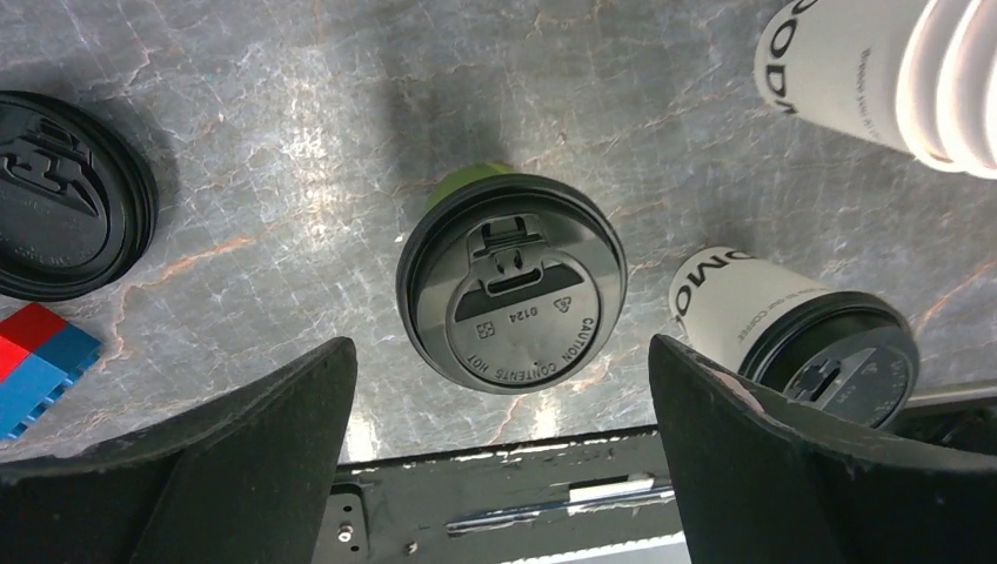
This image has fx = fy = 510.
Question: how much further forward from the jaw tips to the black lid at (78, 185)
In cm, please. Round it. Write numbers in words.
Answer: Ten centimetres.

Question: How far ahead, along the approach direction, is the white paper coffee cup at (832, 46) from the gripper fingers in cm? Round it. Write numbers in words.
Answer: Fourteen centimetres.

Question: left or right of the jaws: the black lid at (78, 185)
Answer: Left.

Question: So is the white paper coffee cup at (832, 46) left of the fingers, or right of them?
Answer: Right.

